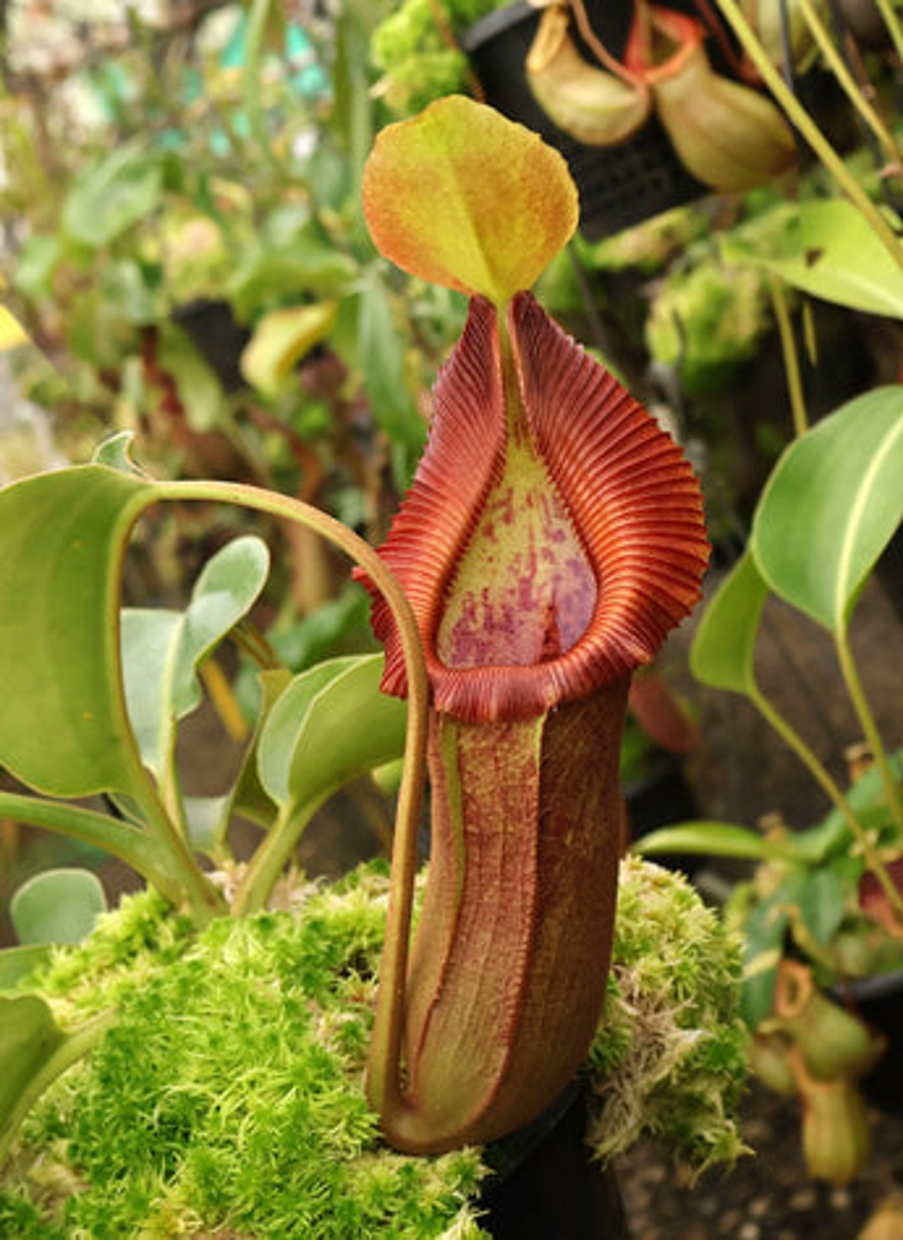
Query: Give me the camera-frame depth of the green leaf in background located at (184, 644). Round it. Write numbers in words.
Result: Nineteen inches.
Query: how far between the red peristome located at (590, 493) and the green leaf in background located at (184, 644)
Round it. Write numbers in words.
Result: Five inches.
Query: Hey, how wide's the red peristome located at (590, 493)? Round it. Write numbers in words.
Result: Three inches.
